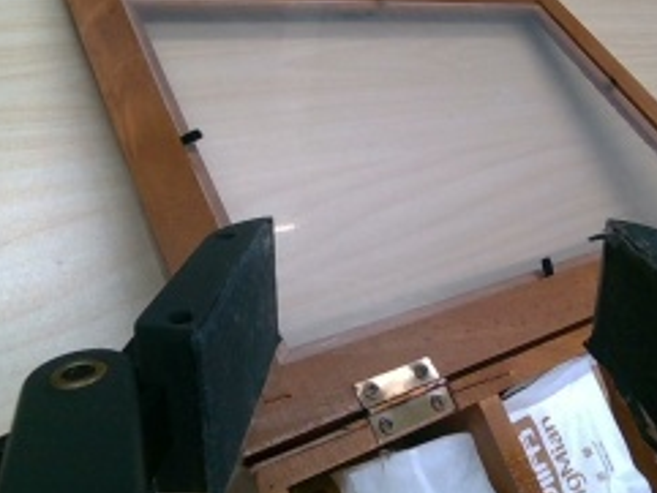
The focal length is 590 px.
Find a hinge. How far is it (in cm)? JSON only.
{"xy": [404, 396], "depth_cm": 14.9}
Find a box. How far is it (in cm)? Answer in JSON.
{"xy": [404, 113], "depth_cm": 27.1}
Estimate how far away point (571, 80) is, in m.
0.347
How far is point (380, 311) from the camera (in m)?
0.216
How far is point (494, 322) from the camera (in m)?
0.173
